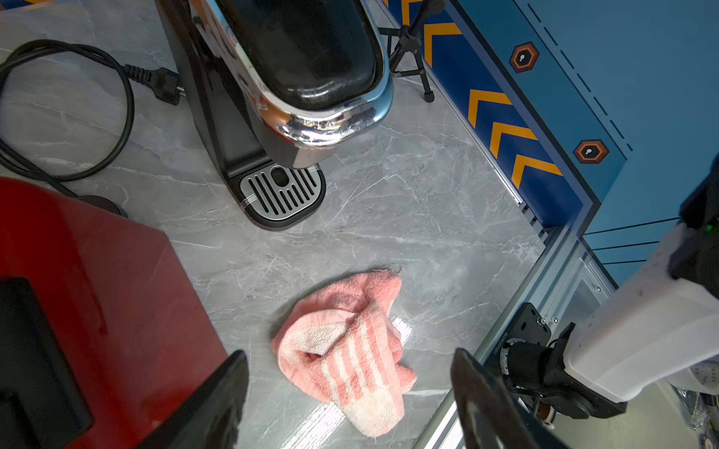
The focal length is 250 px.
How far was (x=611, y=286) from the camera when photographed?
54.0 centimetres

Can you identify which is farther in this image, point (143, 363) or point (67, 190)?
point (67, 190)

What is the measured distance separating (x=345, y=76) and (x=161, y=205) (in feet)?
0.92

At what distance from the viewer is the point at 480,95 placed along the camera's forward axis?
53.8cm

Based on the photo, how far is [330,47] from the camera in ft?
0.47

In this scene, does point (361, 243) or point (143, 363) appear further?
point (361, 243)

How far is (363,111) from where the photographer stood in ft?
0.50

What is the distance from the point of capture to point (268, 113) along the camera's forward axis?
13.6 centimetres

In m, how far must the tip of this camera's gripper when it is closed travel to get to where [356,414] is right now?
0.26

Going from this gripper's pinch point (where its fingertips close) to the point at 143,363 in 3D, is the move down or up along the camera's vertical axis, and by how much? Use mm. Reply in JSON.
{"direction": "down", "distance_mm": 33}

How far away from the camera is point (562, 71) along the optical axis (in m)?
0.42

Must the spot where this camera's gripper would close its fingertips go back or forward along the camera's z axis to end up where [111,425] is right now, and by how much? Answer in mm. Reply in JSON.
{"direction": "forward", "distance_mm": 18}

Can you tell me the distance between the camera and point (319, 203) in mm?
351

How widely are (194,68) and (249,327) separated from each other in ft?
0.84

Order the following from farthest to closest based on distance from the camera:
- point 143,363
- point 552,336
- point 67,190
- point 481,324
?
point 552,336 → point 481,324 → point 67,190 → point 143,363

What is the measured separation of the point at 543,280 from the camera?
1.575ft

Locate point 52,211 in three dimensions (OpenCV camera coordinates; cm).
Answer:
(-16.6, -0.5, 14.0)

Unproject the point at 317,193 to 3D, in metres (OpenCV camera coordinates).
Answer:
(-0.048, -0.035, 0.350)

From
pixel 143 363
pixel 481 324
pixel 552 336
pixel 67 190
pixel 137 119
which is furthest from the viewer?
pixel 552 336

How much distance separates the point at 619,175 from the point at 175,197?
693 mm

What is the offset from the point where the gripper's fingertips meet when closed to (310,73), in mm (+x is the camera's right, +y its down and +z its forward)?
(-23, -126, 43)

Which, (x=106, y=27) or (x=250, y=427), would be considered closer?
(x=250, y=427)

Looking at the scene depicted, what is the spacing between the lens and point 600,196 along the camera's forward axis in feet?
1.54

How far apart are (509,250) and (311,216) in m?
0.38

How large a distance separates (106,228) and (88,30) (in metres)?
0.32

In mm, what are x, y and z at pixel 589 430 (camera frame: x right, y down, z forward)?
(415, 343, 439)

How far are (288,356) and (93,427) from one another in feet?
0.67
